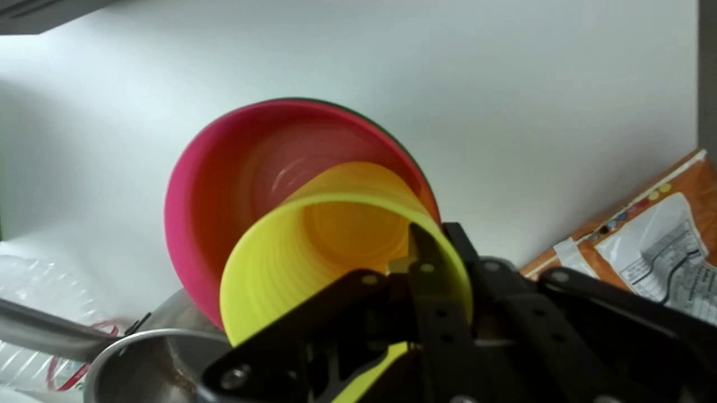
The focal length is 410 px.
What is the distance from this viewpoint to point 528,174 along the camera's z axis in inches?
10.15

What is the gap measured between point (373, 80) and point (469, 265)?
0.148 m

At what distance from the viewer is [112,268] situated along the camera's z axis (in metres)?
0.312

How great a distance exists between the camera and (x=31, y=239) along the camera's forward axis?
0.305m

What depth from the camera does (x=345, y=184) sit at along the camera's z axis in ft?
0.464

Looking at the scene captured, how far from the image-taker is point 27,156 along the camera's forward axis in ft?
0.916

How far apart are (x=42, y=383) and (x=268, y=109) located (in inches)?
12.69

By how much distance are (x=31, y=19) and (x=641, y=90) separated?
31.4 cm

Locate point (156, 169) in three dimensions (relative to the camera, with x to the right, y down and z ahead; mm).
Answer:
(-138, -23, 277)

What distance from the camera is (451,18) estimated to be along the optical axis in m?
0.227

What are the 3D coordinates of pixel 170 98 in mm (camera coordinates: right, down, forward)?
(-119, -66, 257)

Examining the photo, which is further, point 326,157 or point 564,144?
point 564,144

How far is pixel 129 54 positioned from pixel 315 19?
116 millimetres

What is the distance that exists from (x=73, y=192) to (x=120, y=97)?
8.3cm

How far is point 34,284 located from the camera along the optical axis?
295mm

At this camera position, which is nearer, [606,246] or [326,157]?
[326,157]

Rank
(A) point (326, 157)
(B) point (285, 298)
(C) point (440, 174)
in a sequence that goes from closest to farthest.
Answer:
(B) point (285, 298) → (A) point (326, 157) → (C) point (440, 174)

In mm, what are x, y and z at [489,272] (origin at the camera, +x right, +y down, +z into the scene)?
(39, 21, 124)

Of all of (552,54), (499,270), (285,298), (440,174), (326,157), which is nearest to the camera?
(499,270)

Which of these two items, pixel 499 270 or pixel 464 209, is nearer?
pixel 499 270

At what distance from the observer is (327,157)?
20.1 centimetres

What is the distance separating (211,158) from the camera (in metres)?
0.182

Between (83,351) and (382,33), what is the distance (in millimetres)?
256
